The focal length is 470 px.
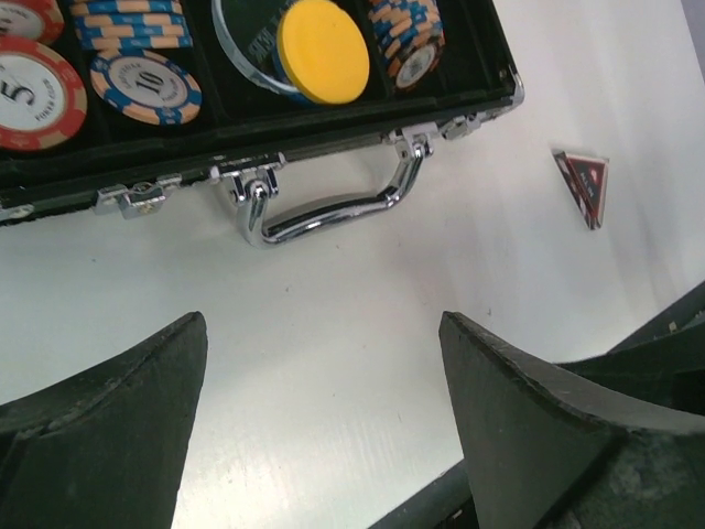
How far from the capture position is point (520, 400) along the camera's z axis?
90mm

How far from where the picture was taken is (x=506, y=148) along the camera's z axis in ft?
1.13

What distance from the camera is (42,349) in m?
0.16

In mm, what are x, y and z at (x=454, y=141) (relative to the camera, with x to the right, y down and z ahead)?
(66, -80, 311)

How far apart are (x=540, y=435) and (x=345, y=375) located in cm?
15.8

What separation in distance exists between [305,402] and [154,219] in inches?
4.16

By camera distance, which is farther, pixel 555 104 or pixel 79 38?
pixel 555 104

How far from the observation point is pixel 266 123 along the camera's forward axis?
7.29 inches

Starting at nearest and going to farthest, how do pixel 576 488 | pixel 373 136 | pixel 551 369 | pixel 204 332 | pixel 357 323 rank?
pixel 576 488 < pixel 551 369 < pixel 204 332 < pixel 373 136 < pixel 357 323

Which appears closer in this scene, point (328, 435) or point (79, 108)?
point (79, 108)

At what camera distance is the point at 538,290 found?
339 mm

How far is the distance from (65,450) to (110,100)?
13.3 cm

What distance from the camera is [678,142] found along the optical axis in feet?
1.74

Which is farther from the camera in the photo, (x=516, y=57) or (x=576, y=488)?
(x=516, y=57)

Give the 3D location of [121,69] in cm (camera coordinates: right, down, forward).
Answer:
(-8.4, -7.0, 16.6)

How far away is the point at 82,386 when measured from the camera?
0.09 m

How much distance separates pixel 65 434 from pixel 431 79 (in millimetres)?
259

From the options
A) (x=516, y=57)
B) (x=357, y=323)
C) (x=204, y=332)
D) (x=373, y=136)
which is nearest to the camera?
(x=204, y=332)

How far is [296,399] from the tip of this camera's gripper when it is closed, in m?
0.08

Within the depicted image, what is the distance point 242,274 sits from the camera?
0.691 ft

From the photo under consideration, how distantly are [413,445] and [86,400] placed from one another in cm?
20.4

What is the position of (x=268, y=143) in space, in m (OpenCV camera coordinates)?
(-0.034, -0.048, 0.187)

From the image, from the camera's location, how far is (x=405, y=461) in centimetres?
24.8

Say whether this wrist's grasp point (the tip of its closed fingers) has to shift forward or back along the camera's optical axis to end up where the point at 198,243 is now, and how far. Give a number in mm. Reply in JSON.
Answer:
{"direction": "forward", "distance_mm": 52}

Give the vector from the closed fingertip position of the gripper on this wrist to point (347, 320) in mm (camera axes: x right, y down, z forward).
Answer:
(6, 10, 91)

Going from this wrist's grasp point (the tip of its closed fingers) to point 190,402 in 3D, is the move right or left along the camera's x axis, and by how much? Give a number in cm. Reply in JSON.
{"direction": "left", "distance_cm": 3.5}

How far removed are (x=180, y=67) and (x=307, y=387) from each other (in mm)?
148
